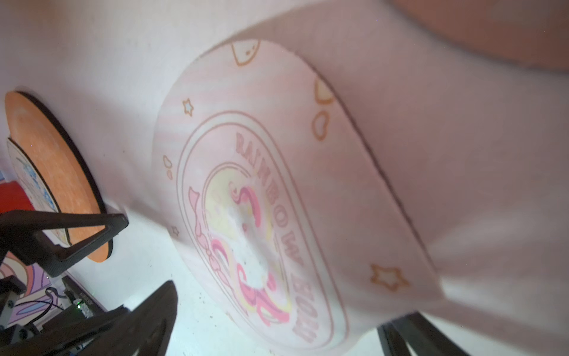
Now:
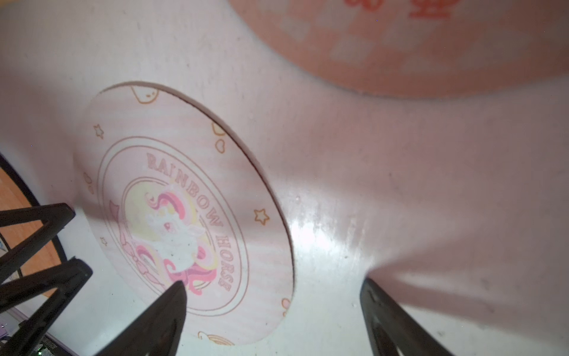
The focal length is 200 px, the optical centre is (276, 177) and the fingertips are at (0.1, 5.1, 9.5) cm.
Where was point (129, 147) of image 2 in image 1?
[219, 125]
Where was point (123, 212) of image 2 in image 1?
[203, 200]
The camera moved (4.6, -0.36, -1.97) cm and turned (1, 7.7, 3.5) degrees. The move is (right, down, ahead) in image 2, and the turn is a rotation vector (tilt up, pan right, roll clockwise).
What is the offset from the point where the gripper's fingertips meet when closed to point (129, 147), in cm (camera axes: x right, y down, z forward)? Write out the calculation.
Same point in image 1: (219, 125)
Lens distortion: small
Corrected for the turn = (219, 125) rotated by (-1, -7.7, -3.5) degrees = (186, 131)
Disparity in x = 186 - 129 = 57 px
Pixels from centre = 186 - 276 = -90 px
Depth = (focal length * move right - pixels from centre * move ahead) / disparity = (200 * 4.6 - (-90) * (-1.97)) / 57 = (920 - 177.3) / 57 = 742.7 / 57 = 13.0 cm
Right of the camera ≈ -9.6 cm
Down from the camera ≈ -1.8 cm
Offset = (right, down, depth) - fingertips = (-9.6, -1.8, 13.0) - (0.1, 5.1, 9.5) = (-9.7, -6.9, 3.5) cm
Would the fingertips close on that exact spot? no
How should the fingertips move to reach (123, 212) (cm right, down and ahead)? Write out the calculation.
Same point in image 1: (203, 200)
Lens distortion: small
Corrected for the turn = (203, 200) rotated by (-1, -7.7, -3.5) degrees = (172, 211)
Disparity in x = 172 - 123 = 49 px
Pixels from centre = 172 - 276 = -104 px
Depth = (focal length * move right - pixels from centre * move ahead) / disparity = (200 * 4.6 - (-104) * (-1.97)) / 49 = (920 - 204.88) / 49 = 715.12 / 49 = 14.6 cm
Right of the camera ≈ -11.2 cm
Down from the camera ≈ 2.4 cm
Offset = (right, down, depth) - fingertips = (-11.2, 2.4, 14.6) - (0.1, 5.1, 9.5) = (-11.3, -2.7, 5.1) cm
Would the fingertips close on that exact spot? no
